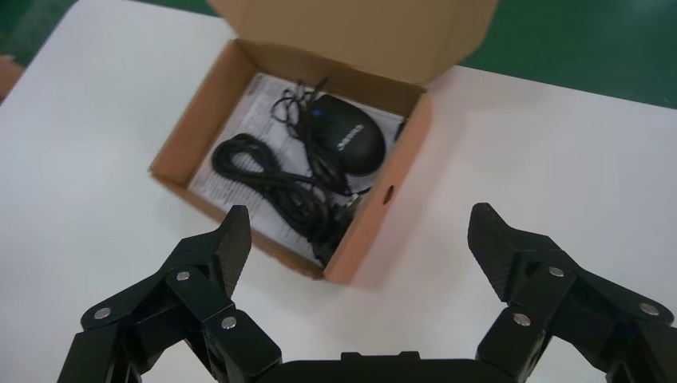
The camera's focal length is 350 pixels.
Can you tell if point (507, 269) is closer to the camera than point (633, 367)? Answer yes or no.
No
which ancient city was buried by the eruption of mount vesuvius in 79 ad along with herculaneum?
pompeii
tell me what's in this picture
an open cardboard box on a white table holds a black mouse and some coiled black cables, with dark gripper fingers in the foreground.
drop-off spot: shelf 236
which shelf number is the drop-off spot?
the drop-off spot is shelf 236.
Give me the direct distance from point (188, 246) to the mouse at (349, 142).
~22.7 centimeters
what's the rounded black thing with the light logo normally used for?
moving a computer's cursor and clicking
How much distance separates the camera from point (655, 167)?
Roughly 27.4 centimeters from the viewpoint.
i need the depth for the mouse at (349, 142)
Roughly 32.5 centimeters from the viewpoint.
